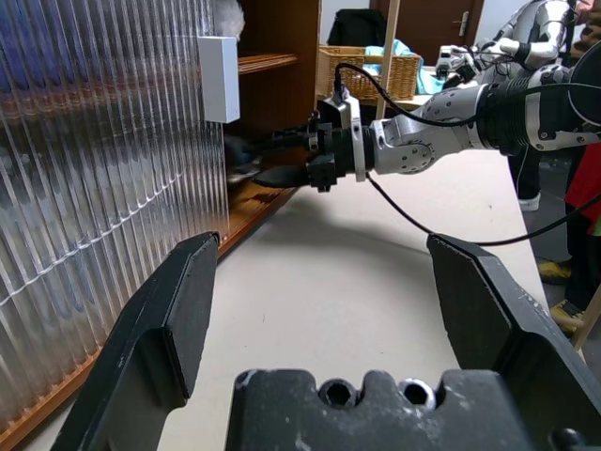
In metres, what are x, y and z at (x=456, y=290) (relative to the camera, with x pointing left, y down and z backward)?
(-0.039, 0.016, -0.091)

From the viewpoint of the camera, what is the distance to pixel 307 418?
0.173 feet

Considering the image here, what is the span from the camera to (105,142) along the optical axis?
209mm

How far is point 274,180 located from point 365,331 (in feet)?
0.665

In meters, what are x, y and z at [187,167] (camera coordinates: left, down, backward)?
(0.086, -0.045, -0.282)

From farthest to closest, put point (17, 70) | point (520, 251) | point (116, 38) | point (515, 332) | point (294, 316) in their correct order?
point (520, 251) → point (294, 316) → point (116, 38) → point (17, 70) → point (515, 332)

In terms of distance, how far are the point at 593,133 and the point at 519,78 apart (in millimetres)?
76

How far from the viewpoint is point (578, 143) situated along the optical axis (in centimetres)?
30.0

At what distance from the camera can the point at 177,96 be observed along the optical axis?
0.257 m

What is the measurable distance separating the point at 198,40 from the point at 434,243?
0.789 feet

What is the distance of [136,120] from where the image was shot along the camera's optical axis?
22.7 cm

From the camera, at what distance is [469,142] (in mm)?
357

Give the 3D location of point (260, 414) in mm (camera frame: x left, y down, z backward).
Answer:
(6, 27, -52)

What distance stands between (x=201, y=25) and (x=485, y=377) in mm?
287

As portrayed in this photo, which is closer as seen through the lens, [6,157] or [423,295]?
[6,157]

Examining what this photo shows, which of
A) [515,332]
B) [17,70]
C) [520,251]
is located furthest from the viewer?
[520,251]

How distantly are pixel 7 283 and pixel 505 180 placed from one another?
0.607 m

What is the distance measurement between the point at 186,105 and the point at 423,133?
227 mm

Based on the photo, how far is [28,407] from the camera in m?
0.198

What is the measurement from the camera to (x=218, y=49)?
0.866 feet

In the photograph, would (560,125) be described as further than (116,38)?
Yes

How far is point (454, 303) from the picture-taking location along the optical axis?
0.305 ft

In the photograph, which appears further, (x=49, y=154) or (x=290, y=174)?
(x=290, y=174)
